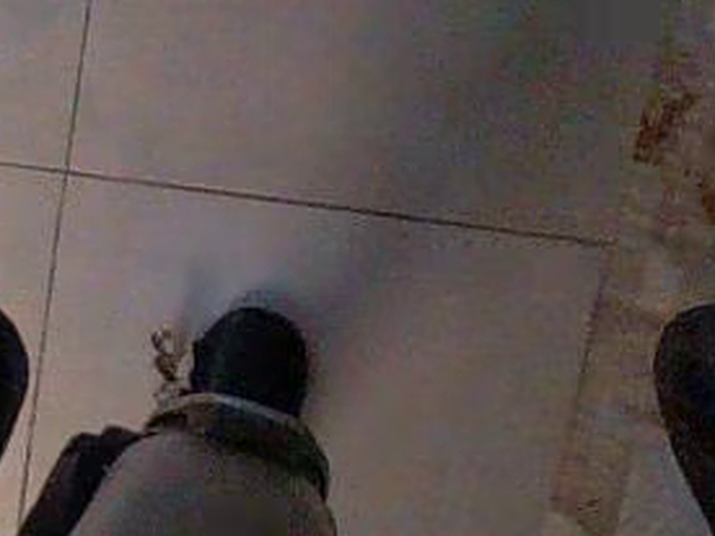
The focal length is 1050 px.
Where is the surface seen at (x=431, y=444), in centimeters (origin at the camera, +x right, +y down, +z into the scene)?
(4.3, 10.6, 65.3)

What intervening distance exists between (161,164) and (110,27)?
88mm

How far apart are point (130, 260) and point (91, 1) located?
6.17 inches

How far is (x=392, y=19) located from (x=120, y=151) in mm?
180

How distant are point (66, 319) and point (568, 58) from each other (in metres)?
0.340

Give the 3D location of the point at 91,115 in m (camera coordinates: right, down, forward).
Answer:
(-0.159, -0.091, 0.620)

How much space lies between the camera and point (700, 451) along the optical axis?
0.329 feet

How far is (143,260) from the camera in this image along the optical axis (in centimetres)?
62.7

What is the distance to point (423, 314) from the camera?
647mm

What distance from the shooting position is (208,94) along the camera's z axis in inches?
24.59

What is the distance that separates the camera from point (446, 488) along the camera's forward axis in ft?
2.152

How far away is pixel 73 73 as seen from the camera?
61.8cm

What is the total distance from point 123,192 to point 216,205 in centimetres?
5.6

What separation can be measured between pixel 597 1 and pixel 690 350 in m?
0.580

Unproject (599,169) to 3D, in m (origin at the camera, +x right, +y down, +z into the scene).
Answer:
(0.144, -0.059, 0.653)

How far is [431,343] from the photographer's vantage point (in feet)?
2.127

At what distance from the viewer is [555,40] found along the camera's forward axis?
647 mm

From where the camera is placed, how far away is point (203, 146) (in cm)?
62.6
